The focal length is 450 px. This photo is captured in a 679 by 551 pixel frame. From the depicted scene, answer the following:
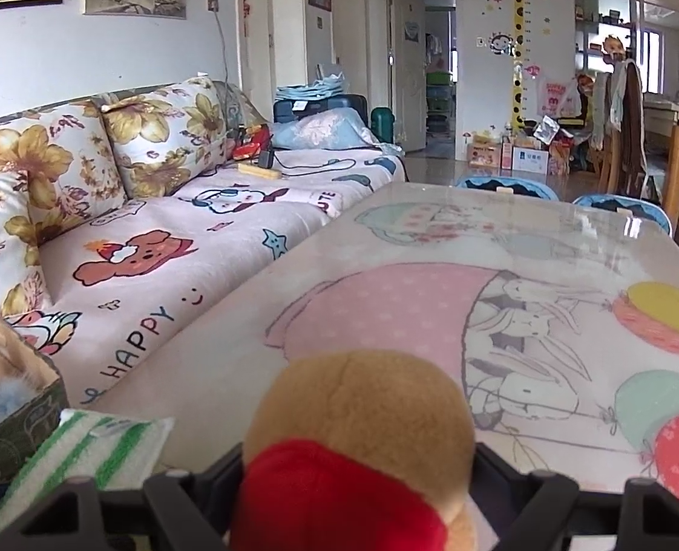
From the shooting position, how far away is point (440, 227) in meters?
0.607

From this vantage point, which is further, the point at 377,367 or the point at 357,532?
the point at 377,367

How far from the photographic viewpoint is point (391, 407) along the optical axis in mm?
101

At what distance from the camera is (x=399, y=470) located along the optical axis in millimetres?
92

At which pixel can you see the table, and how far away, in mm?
(547, 297), 403 mm

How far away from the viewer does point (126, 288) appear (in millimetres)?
701

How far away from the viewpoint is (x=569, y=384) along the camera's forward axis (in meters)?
0.278

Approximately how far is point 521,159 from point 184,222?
308.4 centimetres

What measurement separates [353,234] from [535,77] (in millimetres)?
3508

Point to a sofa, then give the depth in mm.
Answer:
[154, 236], 929 mm

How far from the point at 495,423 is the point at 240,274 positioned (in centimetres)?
56.3

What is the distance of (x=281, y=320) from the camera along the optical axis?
0.383 metres

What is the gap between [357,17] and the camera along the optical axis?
334.5 centimetres

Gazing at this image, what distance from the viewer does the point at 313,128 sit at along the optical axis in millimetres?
1698

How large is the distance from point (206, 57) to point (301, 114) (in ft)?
1.688

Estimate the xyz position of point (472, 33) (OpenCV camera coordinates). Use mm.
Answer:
(1071, -2089, 3314)

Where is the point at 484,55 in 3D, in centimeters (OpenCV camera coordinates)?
(116.8, -189.9, 335.2)

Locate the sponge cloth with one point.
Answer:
(87, 454)

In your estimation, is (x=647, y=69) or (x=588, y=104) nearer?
(x=588, y=104)

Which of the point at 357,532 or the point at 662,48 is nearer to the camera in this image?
the point at 357,532
